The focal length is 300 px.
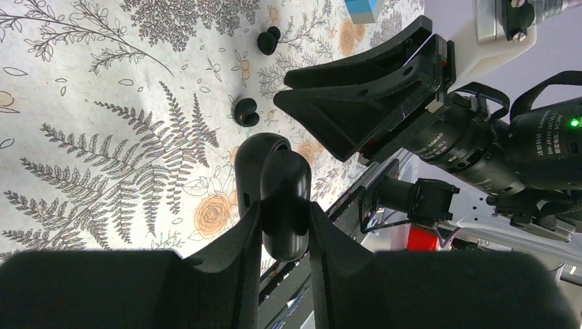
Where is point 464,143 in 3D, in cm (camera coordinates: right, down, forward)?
(12.8, -1.8, 21.8)

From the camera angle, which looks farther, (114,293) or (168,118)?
(168,118)

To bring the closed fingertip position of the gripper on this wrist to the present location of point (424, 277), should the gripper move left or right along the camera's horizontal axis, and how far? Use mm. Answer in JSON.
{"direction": "right", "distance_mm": 17}

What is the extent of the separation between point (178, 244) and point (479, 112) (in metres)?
0.254

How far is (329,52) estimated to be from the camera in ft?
1.198

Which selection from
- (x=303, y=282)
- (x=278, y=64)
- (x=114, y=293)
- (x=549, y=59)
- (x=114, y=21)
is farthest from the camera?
(x=549, y=59)

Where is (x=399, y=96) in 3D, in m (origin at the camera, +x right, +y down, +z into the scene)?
(0.071, -0.047, 0.196)

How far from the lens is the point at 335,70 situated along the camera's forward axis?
24.2cm

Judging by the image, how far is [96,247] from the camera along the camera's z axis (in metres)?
0.187

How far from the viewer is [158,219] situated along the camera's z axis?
0.720 feet

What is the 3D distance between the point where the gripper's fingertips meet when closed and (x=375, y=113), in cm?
11.0

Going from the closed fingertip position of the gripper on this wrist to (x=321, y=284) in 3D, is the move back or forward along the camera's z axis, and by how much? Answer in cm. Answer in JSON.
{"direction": "back", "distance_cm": 6.2}

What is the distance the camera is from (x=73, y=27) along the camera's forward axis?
0.155 meters

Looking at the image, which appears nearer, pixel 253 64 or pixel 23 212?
pixel 23 212

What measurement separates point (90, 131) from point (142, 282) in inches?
6.90

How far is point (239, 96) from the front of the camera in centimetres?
26.0

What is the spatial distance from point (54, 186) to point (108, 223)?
0.131ft

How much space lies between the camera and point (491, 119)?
0.731 ft

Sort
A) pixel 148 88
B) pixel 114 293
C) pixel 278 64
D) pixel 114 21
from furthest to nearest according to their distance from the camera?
pixel 278 64
pixel 148 88
pixel 114 21
pixel 114 293

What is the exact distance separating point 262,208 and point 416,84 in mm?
125

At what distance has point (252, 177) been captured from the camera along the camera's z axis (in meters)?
0.142

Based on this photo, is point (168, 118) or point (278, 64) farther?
point (278, 64)

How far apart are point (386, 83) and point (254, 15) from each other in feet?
0.446

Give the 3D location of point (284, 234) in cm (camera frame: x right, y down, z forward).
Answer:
(-0.4, 3.1, 13.7)

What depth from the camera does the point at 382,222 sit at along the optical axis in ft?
2.221

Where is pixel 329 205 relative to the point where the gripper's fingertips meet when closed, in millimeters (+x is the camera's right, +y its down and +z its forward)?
(58, 39, 302)

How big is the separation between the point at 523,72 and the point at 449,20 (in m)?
0.196
